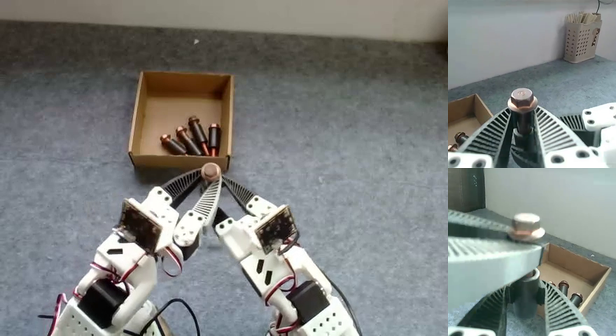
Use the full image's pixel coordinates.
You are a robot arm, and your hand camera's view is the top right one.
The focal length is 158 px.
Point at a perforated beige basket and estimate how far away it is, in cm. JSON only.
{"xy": [580, 38], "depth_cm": 59.8}
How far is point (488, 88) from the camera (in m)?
0.477
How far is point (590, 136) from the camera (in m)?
0.125
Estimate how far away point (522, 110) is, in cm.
11.4
